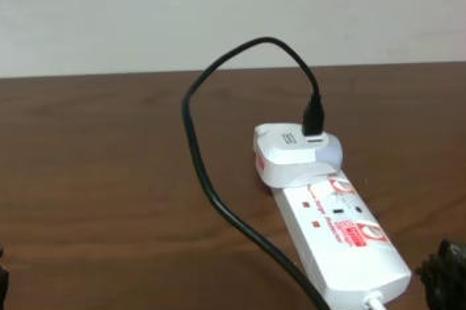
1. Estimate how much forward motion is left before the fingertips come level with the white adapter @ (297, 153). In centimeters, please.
23.4 cm
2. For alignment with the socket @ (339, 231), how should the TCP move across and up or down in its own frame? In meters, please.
0.092 m right / 0.120 m down
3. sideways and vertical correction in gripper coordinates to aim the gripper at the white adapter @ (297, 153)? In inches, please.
2.8 in right / 3.5 in down
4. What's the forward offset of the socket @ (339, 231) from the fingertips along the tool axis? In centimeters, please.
17.3 cm
